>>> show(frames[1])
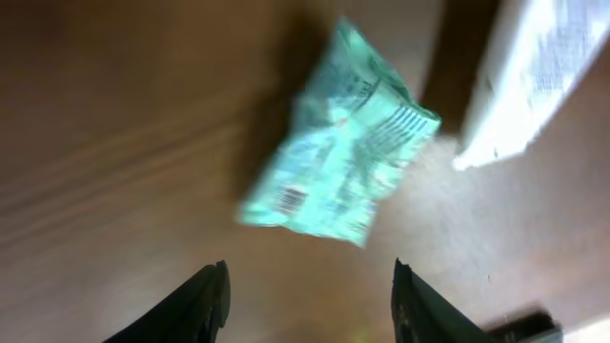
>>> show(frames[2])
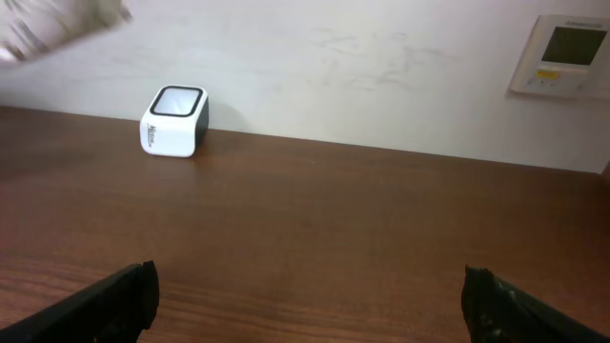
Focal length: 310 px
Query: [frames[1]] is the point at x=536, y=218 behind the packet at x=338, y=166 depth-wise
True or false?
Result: true
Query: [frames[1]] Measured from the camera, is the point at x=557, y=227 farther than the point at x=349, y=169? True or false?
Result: true
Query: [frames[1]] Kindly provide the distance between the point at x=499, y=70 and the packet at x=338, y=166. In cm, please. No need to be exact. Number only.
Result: 10
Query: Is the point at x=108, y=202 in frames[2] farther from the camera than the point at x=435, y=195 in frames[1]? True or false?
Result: true
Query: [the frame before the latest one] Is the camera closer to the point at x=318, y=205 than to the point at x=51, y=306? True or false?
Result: true
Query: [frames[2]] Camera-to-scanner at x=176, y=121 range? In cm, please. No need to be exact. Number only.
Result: 50
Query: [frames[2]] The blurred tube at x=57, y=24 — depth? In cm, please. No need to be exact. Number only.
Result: 21
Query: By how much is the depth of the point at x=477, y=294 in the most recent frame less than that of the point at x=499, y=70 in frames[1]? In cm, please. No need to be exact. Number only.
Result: 7
